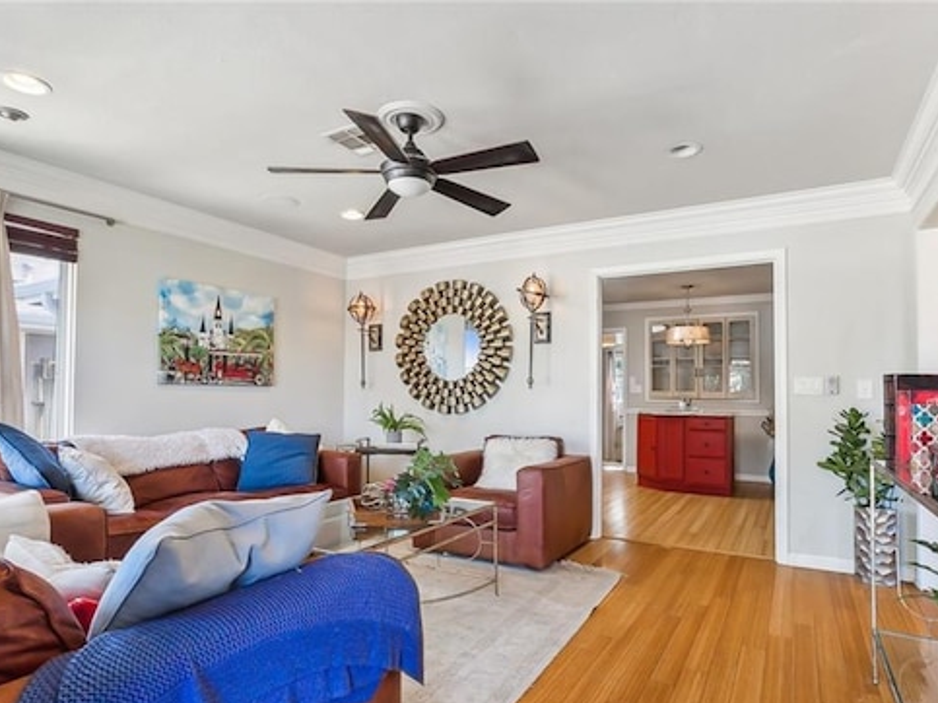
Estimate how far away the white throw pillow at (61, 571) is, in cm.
138.4
